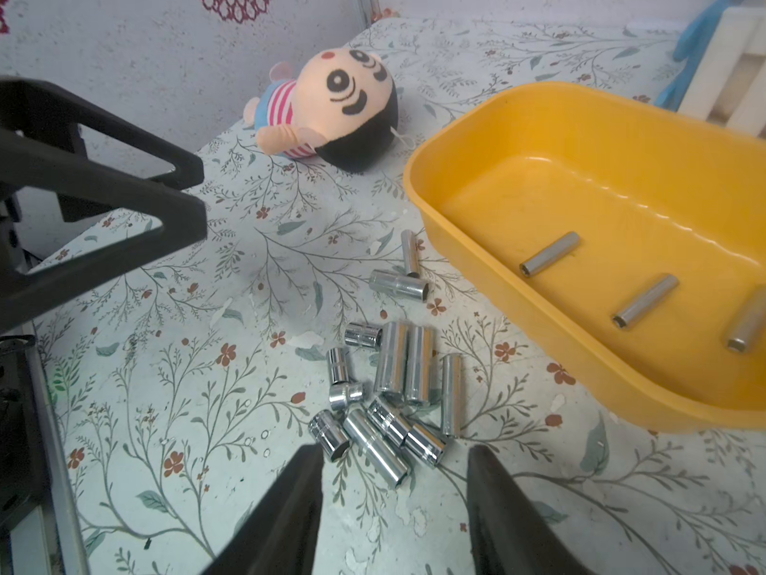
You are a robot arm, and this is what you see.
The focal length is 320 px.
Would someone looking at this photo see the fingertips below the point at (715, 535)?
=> no
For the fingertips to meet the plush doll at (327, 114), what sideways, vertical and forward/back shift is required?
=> 6.4 cm left, 8.4 cm up, 27.7 cm forward
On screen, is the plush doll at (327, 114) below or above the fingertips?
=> above
